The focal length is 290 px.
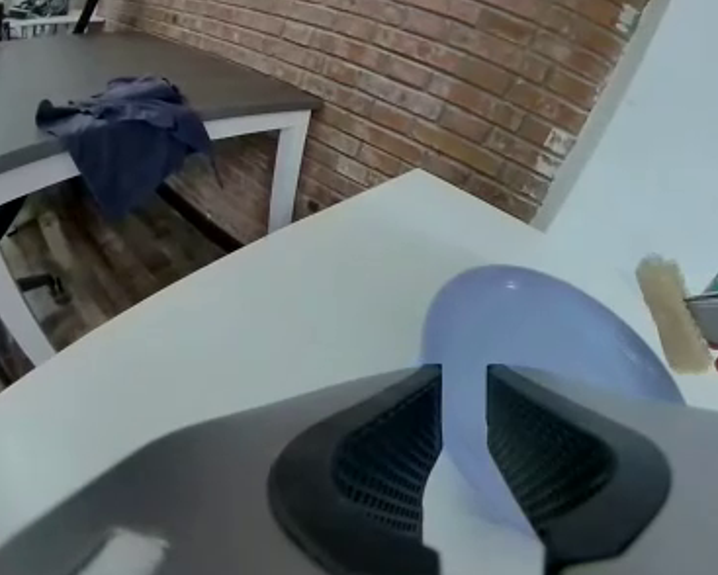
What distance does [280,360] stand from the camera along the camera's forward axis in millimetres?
196

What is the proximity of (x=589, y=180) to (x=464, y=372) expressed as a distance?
1.256ft

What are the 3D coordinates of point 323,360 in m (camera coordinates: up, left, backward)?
(-0.048, 0.024, -0.203)

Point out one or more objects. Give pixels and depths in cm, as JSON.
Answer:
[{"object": "brick wall", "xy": [419, 8], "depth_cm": 48.0}]

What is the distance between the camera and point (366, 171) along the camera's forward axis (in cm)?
77.6

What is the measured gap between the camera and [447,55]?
19.99 inches

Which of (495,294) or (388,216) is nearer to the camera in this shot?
(495,294)

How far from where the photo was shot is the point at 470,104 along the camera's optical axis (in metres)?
0.539

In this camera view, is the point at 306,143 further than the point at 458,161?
Yes

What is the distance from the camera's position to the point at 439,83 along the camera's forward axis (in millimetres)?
550

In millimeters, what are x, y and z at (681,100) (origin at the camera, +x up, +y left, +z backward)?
(259, -445, -196)

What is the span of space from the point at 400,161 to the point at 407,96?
164mm

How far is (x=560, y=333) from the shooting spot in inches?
9.81

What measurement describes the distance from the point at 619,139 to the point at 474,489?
481 mm

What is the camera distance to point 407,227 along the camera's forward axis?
342 millimetres

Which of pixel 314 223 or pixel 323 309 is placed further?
pixel 314 223

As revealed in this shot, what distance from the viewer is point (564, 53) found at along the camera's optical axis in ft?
1.220

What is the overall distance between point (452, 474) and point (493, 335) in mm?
127
